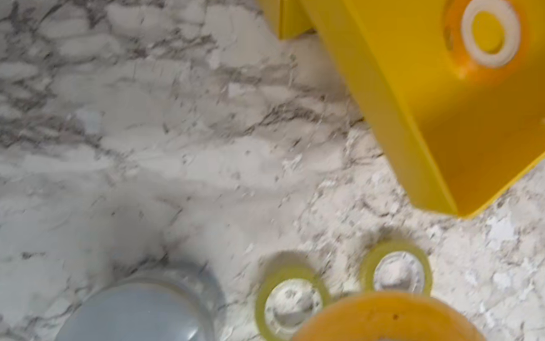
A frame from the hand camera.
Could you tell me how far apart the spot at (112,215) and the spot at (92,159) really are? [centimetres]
3.4 cm
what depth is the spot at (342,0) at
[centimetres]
16.3 cm
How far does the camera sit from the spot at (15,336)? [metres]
0.289 m
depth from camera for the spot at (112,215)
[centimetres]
29.4 cm
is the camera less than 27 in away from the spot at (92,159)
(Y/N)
Y
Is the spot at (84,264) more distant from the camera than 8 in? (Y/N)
Y
